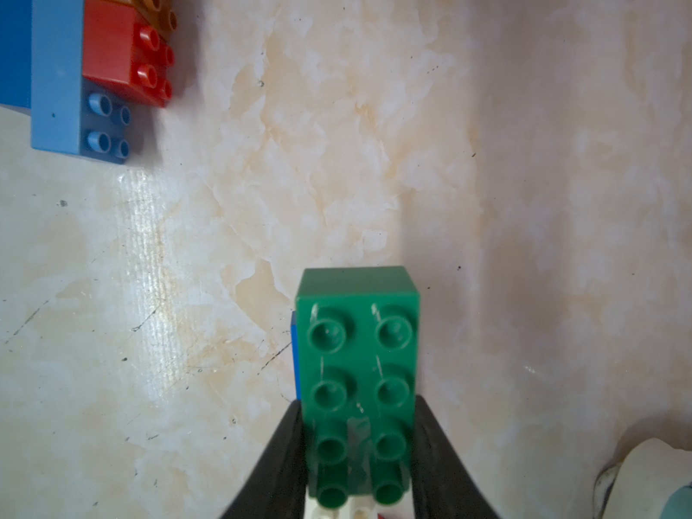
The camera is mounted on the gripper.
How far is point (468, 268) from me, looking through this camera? Close to 8.1 inches.
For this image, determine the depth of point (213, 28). 6.4 inches, roughly.
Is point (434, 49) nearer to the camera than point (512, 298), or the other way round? Point (434, 49), by the look of it.
